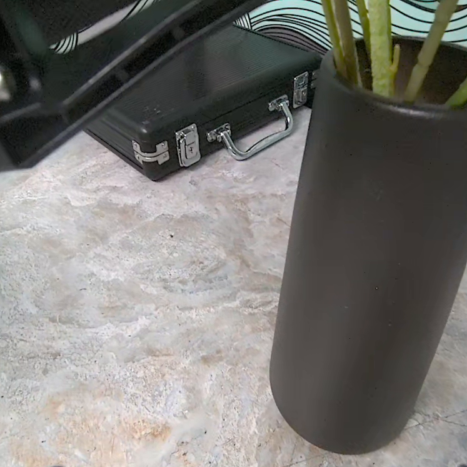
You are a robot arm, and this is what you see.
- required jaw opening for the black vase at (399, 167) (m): 0.08
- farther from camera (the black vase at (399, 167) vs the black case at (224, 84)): black case
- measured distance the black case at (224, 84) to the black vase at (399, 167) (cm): 42
